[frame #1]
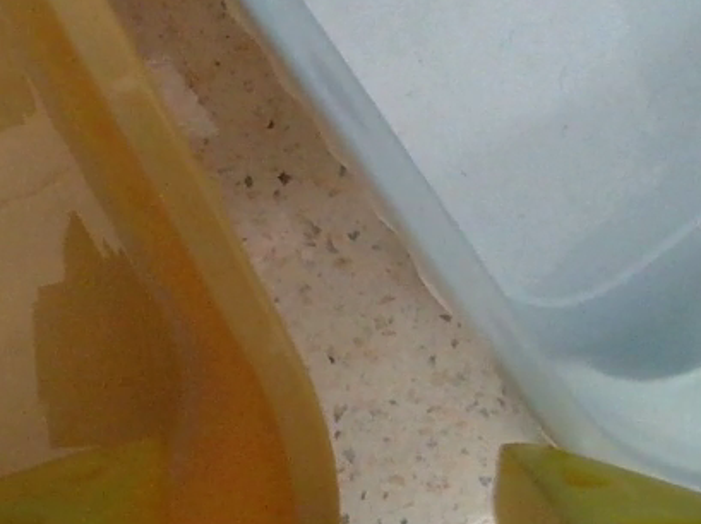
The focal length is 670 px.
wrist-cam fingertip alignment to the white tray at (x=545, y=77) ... right: 4.6cm and up: 3.7cm
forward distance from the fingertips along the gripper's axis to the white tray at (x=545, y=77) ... 7.7cm
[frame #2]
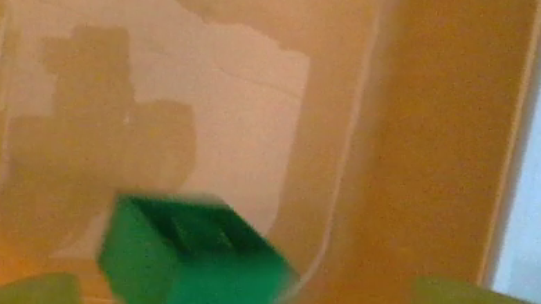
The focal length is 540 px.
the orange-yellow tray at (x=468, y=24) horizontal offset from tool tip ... right: 7.2cm
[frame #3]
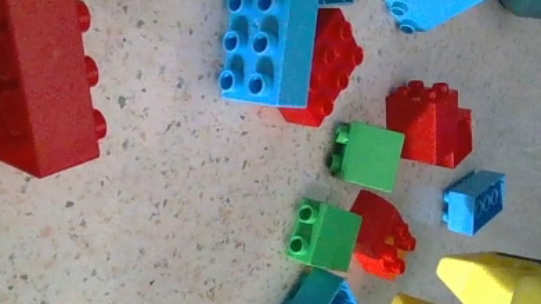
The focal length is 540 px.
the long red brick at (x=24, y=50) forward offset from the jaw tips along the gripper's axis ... 5.6cm
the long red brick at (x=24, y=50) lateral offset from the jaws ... left: 5.4cm
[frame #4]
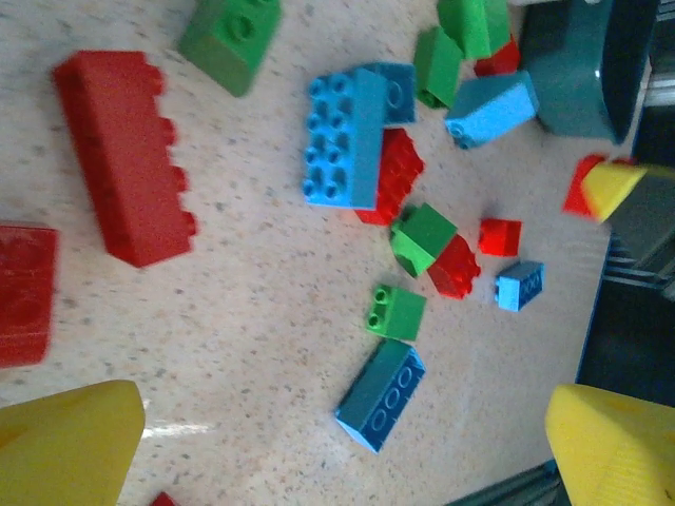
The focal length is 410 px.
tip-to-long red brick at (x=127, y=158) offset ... left: 6.4cm, up: 4.3cm and forward: 5.1cm
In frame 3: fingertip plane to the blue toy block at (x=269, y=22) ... 13.5cm
